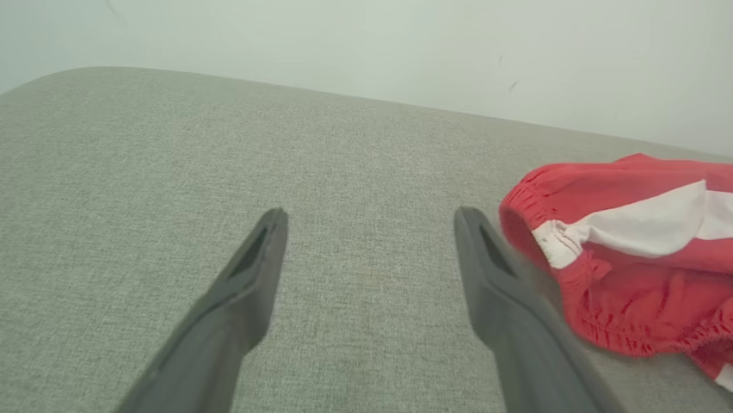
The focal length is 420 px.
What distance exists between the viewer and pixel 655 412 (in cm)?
19.6

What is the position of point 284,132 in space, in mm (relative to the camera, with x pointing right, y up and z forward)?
(-68, 63, 348)

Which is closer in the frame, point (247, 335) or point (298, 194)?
point (247, 335)

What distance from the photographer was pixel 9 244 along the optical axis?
0.707 feet

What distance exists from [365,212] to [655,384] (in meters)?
0.18

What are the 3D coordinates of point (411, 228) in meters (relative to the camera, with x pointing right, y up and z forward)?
(0.029, -0.014, 0.265)

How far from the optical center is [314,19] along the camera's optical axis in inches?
23.03

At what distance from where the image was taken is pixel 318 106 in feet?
1.36

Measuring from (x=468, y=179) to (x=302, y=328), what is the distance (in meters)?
0.18

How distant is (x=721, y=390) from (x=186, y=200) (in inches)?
12.66

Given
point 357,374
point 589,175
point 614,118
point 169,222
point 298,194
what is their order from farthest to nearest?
point 614,118, point 298,194, point 169,222, point 589,175, point 357,374

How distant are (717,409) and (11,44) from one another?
86.1 centimetres

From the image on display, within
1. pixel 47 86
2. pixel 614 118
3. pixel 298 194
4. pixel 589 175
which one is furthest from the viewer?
pixel 614 118

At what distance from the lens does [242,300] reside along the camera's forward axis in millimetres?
78

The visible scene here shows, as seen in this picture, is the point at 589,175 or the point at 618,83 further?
the point at 618,83

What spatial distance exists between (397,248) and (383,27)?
0.45m

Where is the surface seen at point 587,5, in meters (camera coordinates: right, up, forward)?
(0.316, 0.288, 0.583)

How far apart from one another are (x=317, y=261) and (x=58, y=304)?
12.7 centimetres

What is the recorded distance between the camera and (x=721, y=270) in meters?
0.23

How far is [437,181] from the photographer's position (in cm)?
31.5

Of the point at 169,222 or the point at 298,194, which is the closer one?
the point at 169,222

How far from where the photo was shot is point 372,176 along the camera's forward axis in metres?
0.31

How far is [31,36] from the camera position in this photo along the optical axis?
57.7 cm
